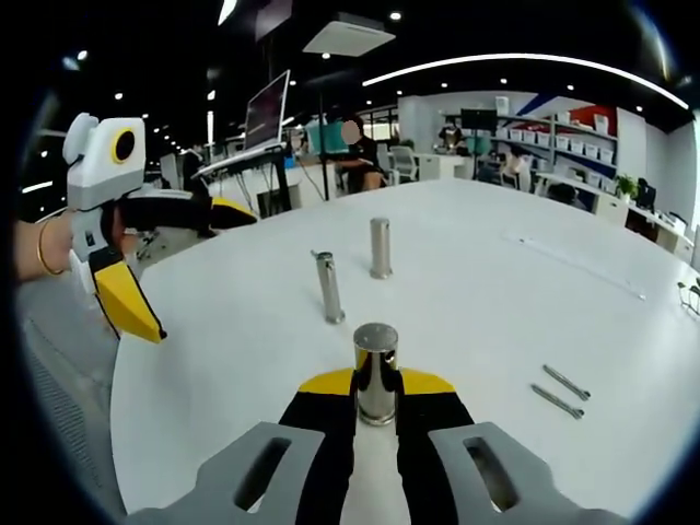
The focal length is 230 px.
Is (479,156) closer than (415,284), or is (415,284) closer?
(415,284)

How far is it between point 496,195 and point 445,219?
37.7 centimetres

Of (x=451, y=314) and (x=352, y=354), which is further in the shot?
(x=451, y=314)

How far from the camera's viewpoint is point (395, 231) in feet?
1.242

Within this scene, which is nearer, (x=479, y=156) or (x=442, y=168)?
(x=442, y=168)

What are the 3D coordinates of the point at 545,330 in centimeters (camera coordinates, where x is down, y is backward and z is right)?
(5.8, -15.7, 16.3)

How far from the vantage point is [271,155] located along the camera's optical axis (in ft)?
1.929

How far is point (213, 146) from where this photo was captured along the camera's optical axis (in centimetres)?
352.2

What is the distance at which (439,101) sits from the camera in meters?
4.439

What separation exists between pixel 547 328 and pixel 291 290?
0.264m

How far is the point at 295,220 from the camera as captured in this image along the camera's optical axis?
47.5 centimetres

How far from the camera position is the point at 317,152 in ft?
5.655

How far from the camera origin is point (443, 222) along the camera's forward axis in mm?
410

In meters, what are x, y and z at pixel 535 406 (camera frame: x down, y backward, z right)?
(0.093, -0.101, 0.113)

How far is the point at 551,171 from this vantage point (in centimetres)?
324.1

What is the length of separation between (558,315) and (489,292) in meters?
0.083

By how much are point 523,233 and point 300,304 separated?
0.396 metres

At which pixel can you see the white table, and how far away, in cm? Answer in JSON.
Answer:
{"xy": [470, 284], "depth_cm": 23.2}
